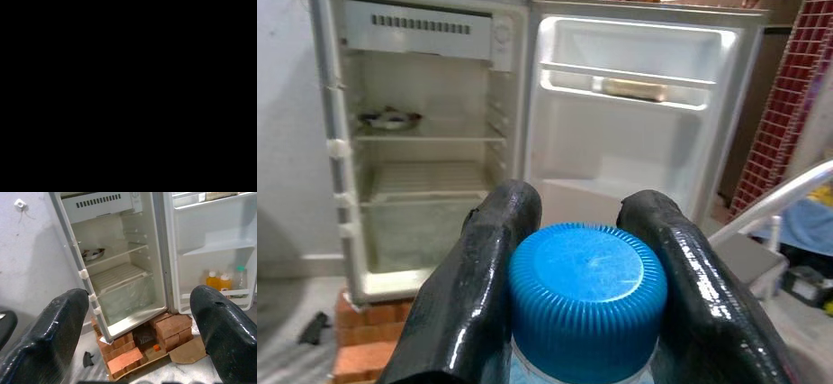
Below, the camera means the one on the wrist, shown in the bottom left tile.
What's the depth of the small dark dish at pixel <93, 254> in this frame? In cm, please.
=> ~87 centimeters
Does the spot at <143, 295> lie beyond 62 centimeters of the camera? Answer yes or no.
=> yes
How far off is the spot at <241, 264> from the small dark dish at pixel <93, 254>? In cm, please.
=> ~74 centimeters
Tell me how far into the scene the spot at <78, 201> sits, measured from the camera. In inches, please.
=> ~27 inches
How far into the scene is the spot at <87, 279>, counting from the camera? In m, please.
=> ~0.73 meters
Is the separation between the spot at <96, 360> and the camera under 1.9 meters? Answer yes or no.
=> yes
